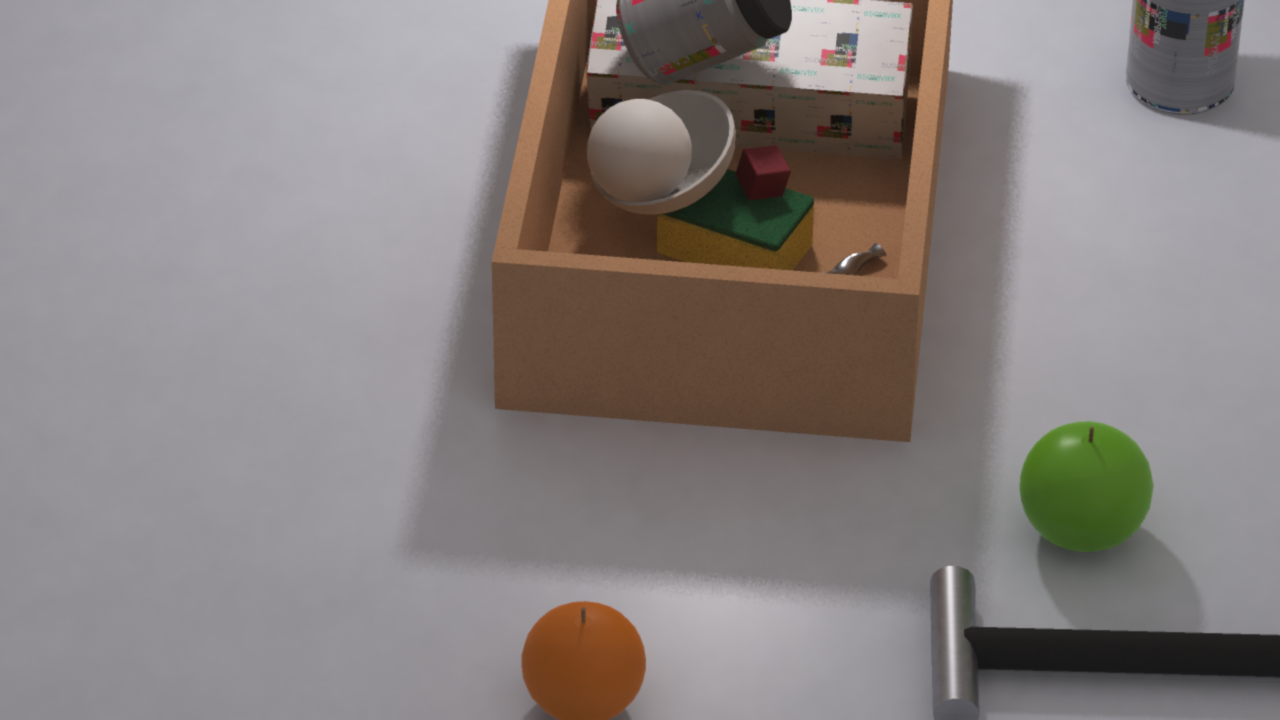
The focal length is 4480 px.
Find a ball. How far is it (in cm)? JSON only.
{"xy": [639, 151], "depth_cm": 282.2}
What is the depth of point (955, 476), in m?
2.752
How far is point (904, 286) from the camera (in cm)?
270.2
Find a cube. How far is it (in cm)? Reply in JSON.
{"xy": [763, 172], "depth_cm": 286.3}
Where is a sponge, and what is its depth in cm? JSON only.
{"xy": [739, 228], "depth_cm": 286.3}
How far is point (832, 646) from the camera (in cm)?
264.1
